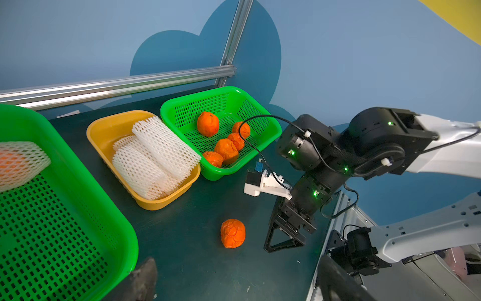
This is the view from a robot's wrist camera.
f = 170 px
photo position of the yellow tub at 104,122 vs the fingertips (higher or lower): Higher.
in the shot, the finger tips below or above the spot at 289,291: Above.
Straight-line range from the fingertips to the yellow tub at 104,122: 43.9 cm.
